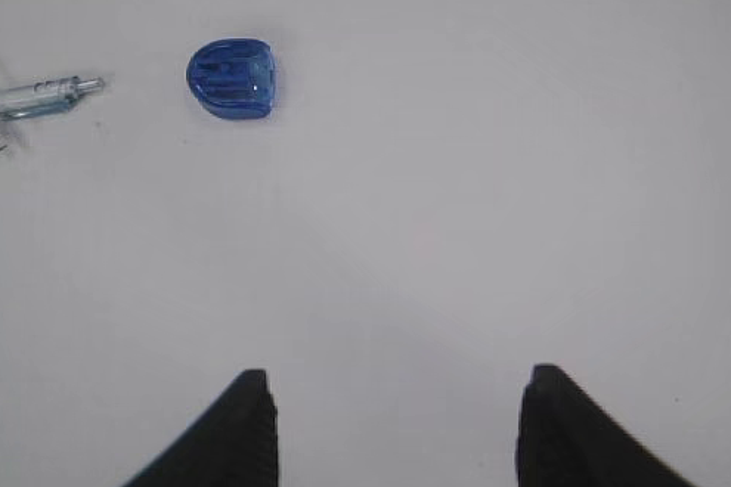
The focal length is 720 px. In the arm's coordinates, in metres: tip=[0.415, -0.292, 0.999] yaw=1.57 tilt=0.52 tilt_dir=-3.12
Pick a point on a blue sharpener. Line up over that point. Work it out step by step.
Blue sharpener: pixel (232, 76)
Spot straight below the gripper: (392, 335)
Offset right in the picture ≈ -0.075 m
Offset up in the picture ≈ 0.125 m
Picture right, in the arm's axes = (cos(yaw), sin(yaw)) = (cos(1.57), sin(1.57)) = (0.001, 1.000)
Picture up, in the arm's axes = (-sin(yaw), cos(yaw)) = (-1.000, 0.001)
Move = offset right × picture right + offset up × picture up = -0.075 × (0.001, 1.000) + 0.125 × (-1.000, 0.001) = (-0.125, -0.075) m
Target = tip + move = (0.415, -0.292) + (-0.125, -0.075) = (0.290, -0.367) m
Length of the move = √((-0.125)² + (-0.075)²) = 0.146 m
Already lined up (within 0.02 m)? 0.146 ≥ 0.02, so no
